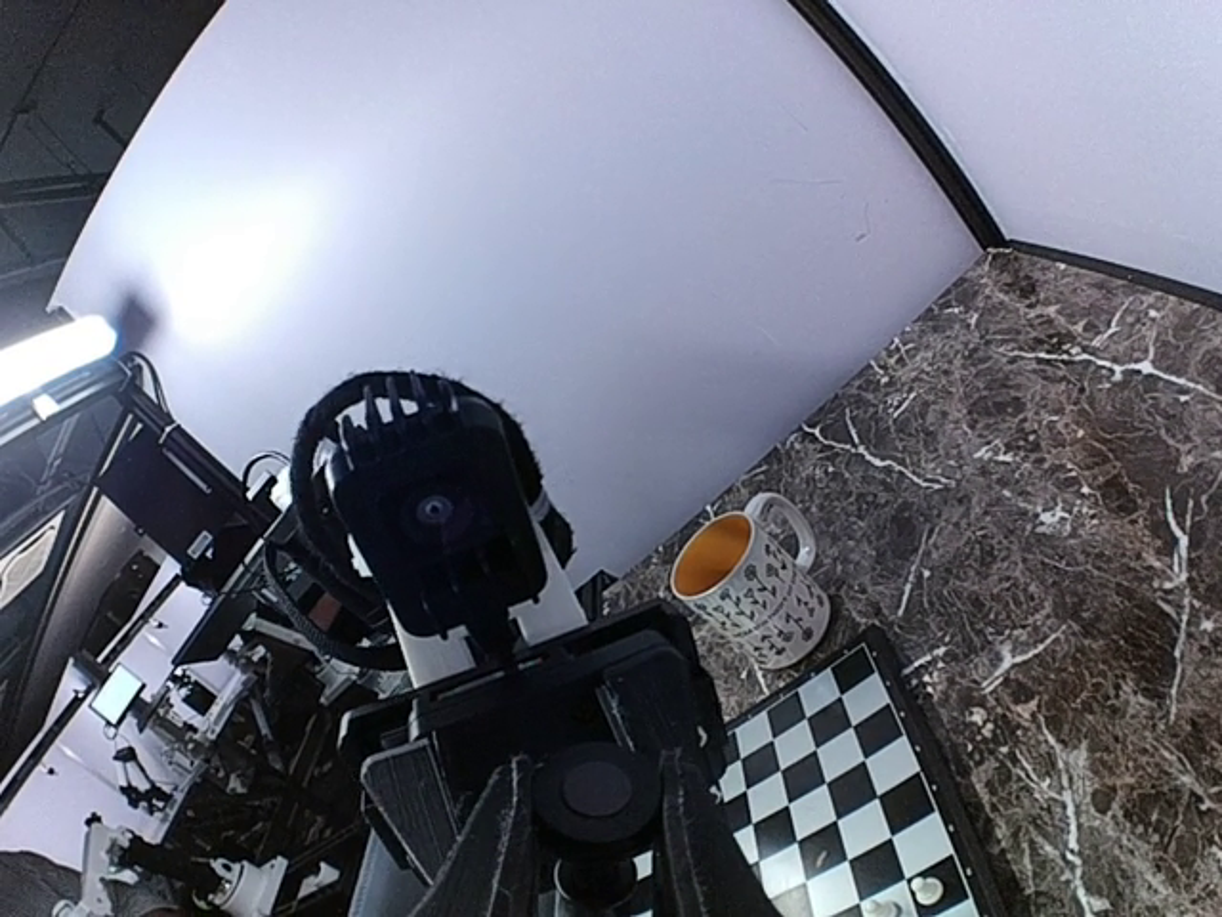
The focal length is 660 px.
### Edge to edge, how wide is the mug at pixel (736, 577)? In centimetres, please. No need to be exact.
around 14 cm

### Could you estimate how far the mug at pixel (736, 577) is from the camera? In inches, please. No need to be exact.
around 19 in

